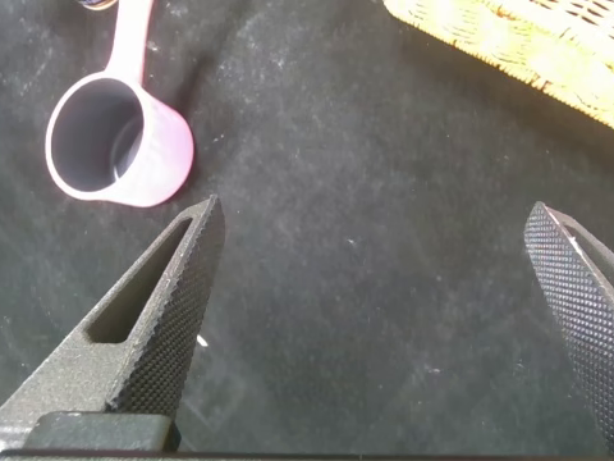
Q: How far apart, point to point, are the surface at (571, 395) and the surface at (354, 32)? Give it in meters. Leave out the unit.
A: 0.265
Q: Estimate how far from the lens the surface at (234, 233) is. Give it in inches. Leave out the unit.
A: 12.1
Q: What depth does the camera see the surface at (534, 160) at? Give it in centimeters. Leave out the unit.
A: 23.5
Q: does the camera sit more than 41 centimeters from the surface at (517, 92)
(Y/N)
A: N
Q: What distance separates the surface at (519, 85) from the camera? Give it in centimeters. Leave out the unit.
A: 24.2
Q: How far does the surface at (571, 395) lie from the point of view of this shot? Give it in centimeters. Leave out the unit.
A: 21.7
